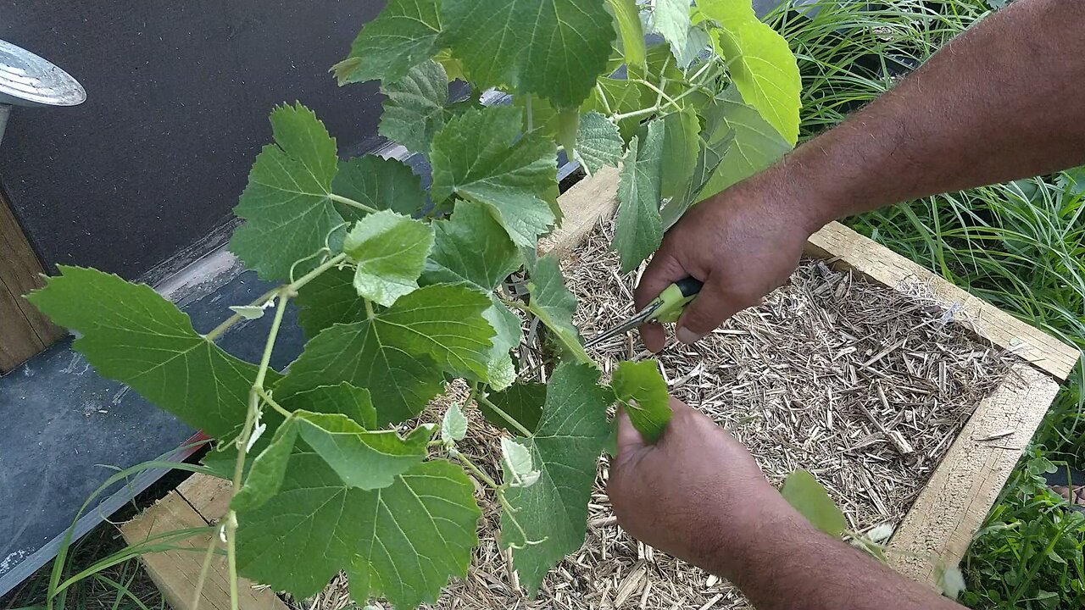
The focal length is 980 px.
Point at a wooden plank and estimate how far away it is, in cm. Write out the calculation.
Position in the image: (948, 294)
Endpoints: (815, 234), (1073, 366)
Span in the image = √((1073 − 815)² + (366 − 234)²) = 290 px
Real span ≈ 31.9 cm
Depth = focal length × real span ÷ span in the image = 980 × 31.9 ÷ 290 = 107.8 cm
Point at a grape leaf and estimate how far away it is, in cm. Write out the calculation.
Position in the image: (361, 533)
Endpoints: (237, 537), (475, 529)
Span in the image = √((475 − 237)² + (537 − 529)²) = 238 px
Real span ≈ 13.8 cm
Depth = focal length × real span ÷ span in the image = 980 × 13.8 ÷ 238 = 56.8 cm
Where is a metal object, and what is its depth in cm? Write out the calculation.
Position in the image: (657, 309)
Endpoints: (585, 346), (702, 284)
Span in the image = √((702 − 585)² + (346 − 284)²) = 132 px
Real span ≈ 11.4 cm
Depth = focal length × real span ÷ span in the image = 980 × 11.4 ÷ 132 = 84.6 cm
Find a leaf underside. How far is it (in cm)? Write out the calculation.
Position in the image: (560, 474)
Endpoints: (527, 590), (586, 367)
Span in the image = √((586 − 527)² + (590 − 367)²) = 231 px
Real span ≈ 16.0 cm
Depth = focal length × real span ÷ span in the image = 980 × 16.0 ÷ 231 = 67.9 cm
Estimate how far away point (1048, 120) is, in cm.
82.5
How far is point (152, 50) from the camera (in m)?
0.98
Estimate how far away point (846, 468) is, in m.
0.98
